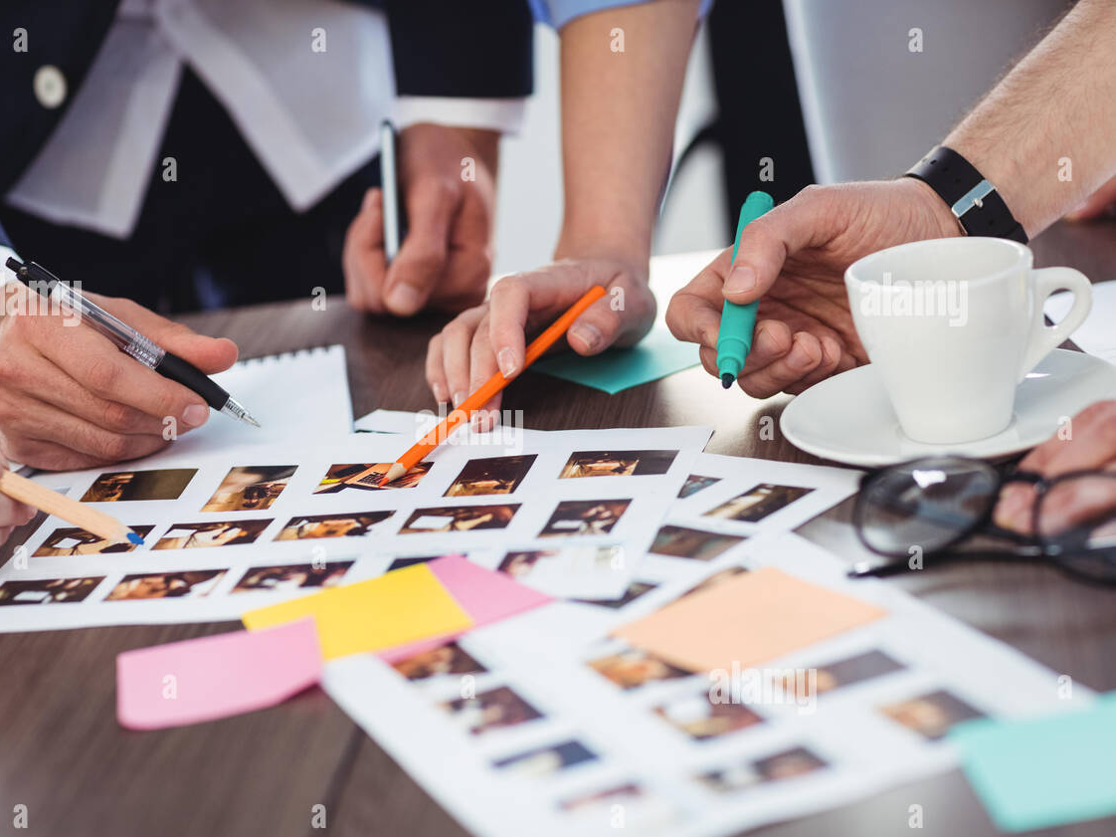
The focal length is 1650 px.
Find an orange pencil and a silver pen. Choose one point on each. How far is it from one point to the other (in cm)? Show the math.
Orange pencil: pixel (489, 388), depth ≈ 73.9 cm
Silver pen: pixel (131, 340), depth ≈ 75.3 cm
Difference across the image ≈ 16.5 cm
Depth difference = 75.3 − 73.9 = 1.4 cm
Straight-line distance = √(difference across the image² + depth difference²) = √(16.5² + 1.4²) = 16.6 cm
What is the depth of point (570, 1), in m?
0.946
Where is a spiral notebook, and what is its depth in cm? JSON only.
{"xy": [279, 401], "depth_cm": 81.4}
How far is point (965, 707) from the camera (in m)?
0.515
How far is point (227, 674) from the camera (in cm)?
57.4
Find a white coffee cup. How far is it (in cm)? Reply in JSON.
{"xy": [957, 330], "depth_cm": 62.2}
